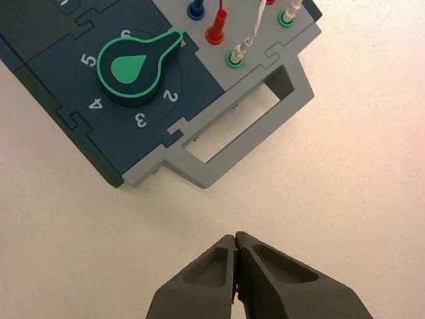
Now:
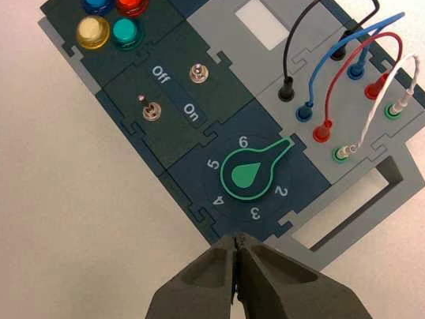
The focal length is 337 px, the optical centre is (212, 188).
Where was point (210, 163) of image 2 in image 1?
[84, 59]
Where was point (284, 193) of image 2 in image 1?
[174, 98]
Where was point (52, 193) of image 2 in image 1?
out of view
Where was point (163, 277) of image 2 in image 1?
[30, 216]
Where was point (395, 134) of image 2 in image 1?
[287, 43]
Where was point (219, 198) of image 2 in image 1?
[96, 101]
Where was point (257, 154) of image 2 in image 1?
[143, 45]
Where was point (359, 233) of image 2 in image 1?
[253, 143]
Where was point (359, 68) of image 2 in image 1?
out of view
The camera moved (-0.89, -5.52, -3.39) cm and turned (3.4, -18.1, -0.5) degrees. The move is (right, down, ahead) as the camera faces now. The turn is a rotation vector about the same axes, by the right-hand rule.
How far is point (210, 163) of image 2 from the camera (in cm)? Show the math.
In image 1: (84, 59)
Lens distortion: small
Corrected for the turn = (84, 59) rotated by (-3.4, 18.1, 0.5) degrees = (198, 88)
Disparity in y = 88 − 163 = -75 px
Pixels from centre = 88 − 188 = -100 px
Depth = (focal length × move down − pixels from centre × move ahead) / disparity = (337 × (-5.52) − (-100) × (-3.39)) / (-75) = (-1860.24 − 339) / (-75) = -2199.24 / (-75) = 29.3 cm
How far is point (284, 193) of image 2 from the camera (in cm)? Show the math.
In image 1: (174, 98)
Lens distortion: small
Corrected for the turn = (174, 98) rotated by (-3.4, 18.1, 0.5) degrees = (282, 118)
Disparity in y = 118 − 193 = -75 px
Pixels from centre = 118 − 188 = -70 px
Depth = (focal length × move down − pixels from centre × move ahead) / disparity = (337 × (-5.52) − (-70) × (-3.39)) / (-75) = (-1860.24 − 237.3) / (-75) = -2097.54 / (-75) = 28.0 cm
